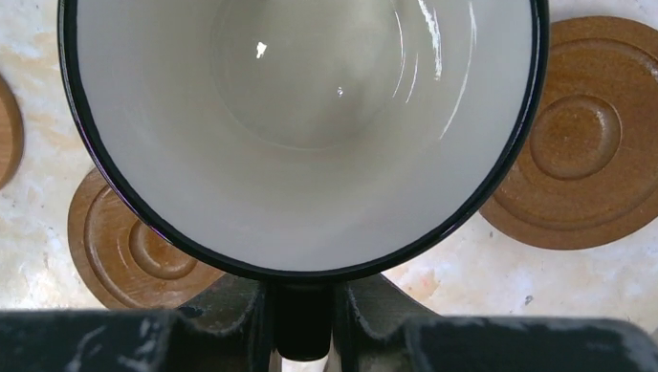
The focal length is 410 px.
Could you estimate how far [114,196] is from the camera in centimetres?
21.8

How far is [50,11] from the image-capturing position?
20.1 cm

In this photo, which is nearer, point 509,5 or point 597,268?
point 509,5

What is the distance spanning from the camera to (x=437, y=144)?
103mm

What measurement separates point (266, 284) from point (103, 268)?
0.181 meters

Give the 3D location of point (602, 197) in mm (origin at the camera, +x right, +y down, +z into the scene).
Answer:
(131, 5, 201)

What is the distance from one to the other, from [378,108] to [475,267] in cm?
13.0

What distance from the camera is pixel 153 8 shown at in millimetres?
93

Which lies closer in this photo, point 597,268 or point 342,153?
point 342,153

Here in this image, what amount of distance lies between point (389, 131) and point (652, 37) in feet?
0.462

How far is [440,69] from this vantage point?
108mm

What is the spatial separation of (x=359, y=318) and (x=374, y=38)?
0.094 meters

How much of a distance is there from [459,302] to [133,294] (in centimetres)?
18.4

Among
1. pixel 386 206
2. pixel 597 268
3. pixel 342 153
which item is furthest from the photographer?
pixel 597 268

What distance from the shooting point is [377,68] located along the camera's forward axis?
5.25 inches

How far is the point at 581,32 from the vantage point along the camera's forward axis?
0.588 ft

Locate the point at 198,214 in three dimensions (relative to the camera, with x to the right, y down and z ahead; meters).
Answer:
(-0.030, 0.007, 0.094)

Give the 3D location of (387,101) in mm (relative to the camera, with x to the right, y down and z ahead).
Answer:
(19, -27, 132)

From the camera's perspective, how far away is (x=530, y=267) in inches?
8.75

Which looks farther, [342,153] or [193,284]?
[193,284]

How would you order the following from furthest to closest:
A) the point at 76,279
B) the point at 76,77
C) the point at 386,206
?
the point at 76,279 > the point at 386,206 > the point at 76,77

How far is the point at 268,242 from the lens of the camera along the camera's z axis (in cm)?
9.6
